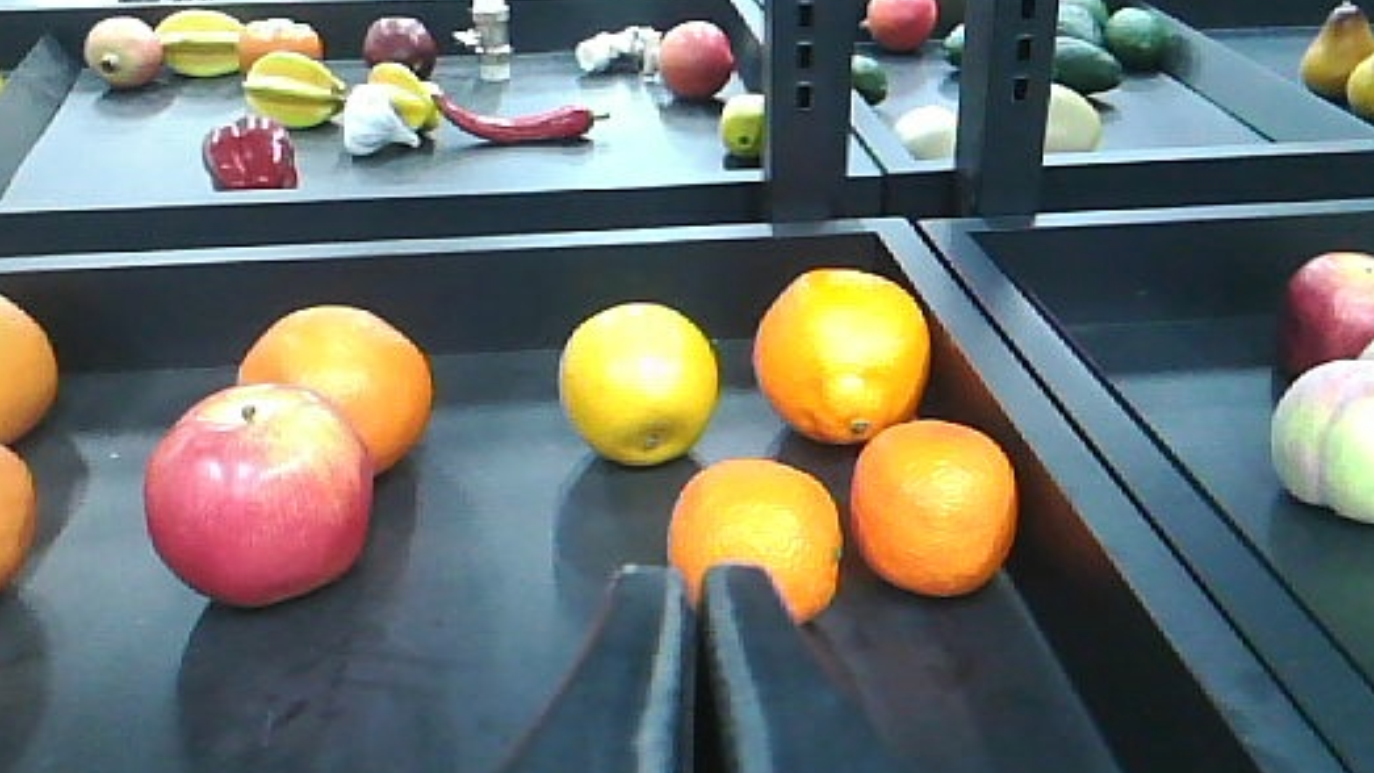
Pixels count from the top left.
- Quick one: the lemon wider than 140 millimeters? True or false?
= False
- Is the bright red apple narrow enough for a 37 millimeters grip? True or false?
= False
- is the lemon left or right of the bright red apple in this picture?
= right
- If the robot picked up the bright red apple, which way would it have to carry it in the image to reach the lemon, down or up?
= up
